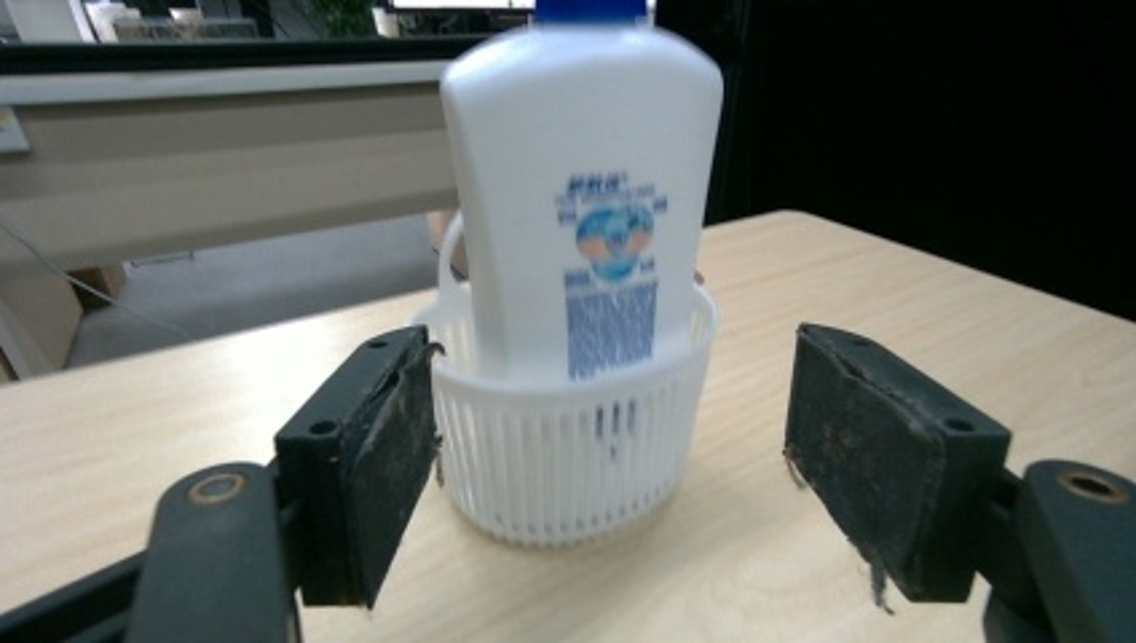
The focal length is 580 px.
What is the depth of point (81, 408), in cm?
36.0
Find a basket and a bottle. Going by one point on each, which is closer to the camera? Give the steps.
Basket: at (561, 456), depth ≈ 23.5 cm
Bottle: at (582, 100), depth ≈ 17.9 cm
Comparison: 17.9 < 23.5
Closer to the camera: bottle
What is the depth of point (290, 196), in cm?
149.4
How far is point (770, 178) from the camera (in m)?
1.434
